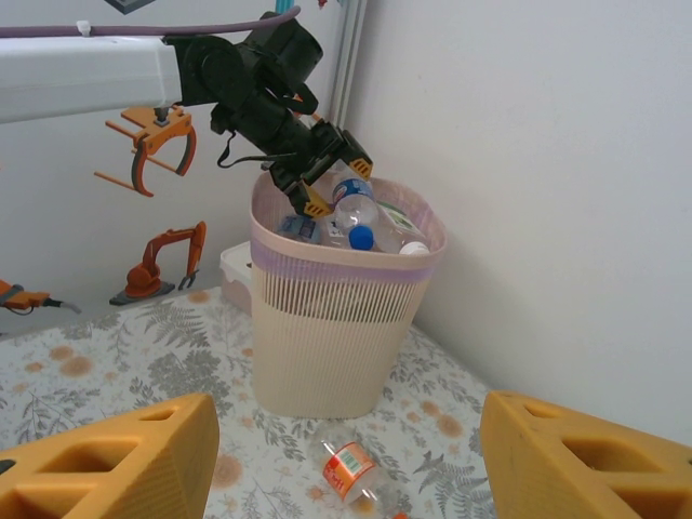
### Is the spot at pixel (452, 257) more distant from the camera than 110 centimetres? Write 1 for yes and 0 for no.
0

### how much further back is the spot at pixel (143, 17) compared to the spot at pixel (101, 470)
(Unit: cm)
55 centimetres

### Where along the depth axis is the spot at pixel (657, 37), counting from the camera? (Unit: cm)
52 centimetres

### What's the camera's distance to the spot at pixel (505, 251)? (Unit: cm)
73 centimetres

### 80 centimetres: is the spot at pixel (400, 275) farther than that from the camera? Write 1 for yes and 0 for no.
0

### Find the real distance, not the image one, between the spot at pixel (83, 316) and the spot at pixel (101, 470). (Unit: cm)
85 centimetres

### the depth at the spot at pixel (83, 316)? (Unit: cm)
79 centimetres

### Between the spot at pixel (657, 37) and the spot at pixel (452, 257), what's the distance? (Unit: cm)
44 centimetres

